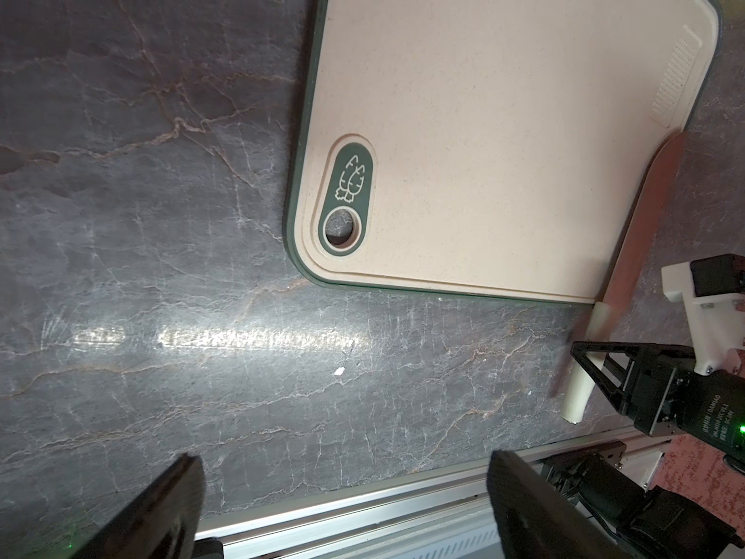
The planar move that aligns the end effector with the board near (487, 150) is 10 cm to the right and 6 cm up.
The approach-axis offset between the TCP and the board near (487, 150) is 19 cm.
